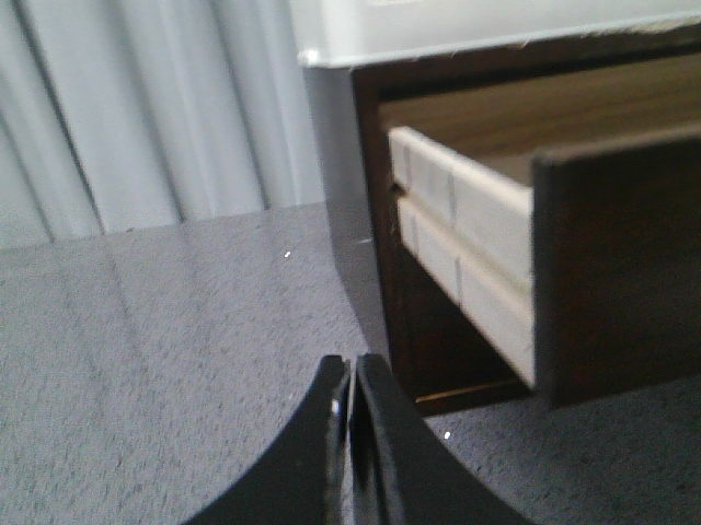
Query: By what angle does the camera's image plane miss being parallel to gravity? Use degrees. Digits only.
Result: 23
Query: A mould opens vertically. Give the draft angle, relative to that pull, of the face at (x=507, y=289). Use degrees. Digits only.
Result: 8
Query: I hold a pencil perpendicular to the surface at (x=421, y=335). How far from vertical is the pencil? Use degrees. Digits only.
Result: 90
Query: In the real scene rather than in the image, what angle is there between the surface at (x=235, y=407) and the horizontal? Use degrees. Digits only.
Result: 0
